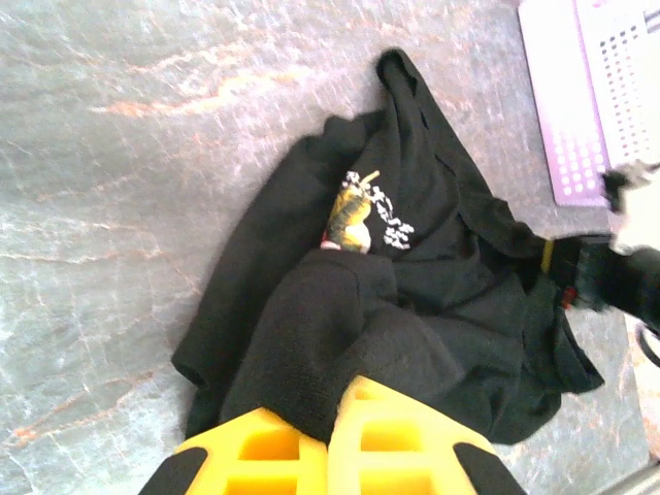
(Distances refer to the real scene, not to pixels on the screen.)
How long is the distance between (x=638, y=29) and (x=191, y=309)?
84.2 cm

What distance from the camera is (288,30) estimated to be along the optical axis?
366 millimetres

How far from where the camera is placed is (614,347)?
0.605 metres

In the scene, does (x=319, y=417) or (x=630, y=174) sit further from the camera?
(x=630, y=174)

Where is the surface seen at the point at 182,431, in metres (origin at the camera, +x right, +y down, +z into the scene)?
(-0.094, 0.120, 0.265)

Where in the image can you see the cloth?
(309,341)

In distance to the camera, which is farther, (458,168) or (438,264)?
(458,168)

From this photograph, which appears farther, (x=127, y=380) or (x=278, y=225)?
(x=278, y=225)

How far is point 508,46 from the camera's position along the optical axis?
1.896ft

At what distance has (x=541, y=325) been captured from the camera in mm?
460

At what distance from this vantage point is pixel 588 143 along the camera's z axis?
20.80 inches

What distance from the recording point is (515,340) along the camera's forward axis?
0.382 m

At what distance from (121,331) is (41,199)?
0.306ft

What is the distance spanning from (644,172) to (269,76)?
31.9 cm

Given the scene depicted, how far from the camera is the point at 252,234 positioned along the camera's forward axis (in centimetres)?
30.5

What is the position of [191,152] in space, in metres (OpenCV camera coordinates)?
(-0.099, -0.071, 0.299)

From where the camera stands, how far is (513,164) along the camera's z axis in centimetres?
53.3

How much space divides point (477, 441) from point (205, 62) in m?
0.329
